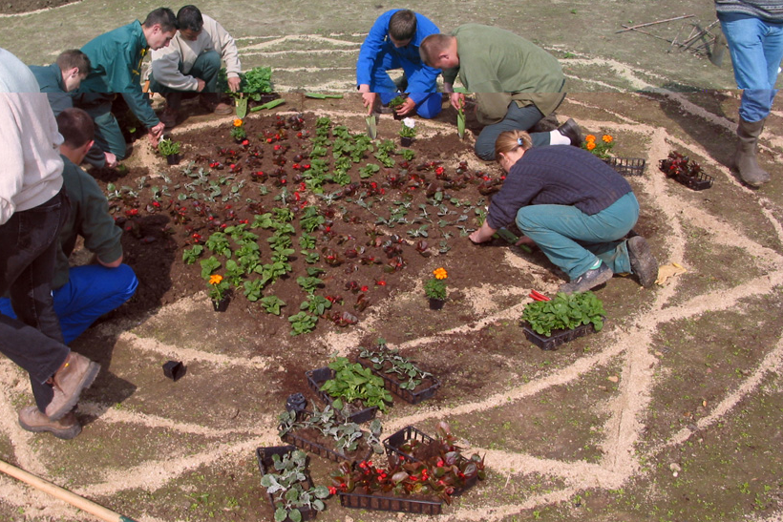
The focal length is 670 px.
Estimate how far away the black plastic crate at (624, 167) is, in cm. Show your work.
Opposite edges: (603, 161), (645, 163)
Actual size: about 37.3 cm
Apparent size = sqrt((645 - 603)^2 + (163 - 161)^2) = 42 px
Distance from the camera = focal length * actual size / apparent size = 670 * 37.3 / 42 = 595.0 cm
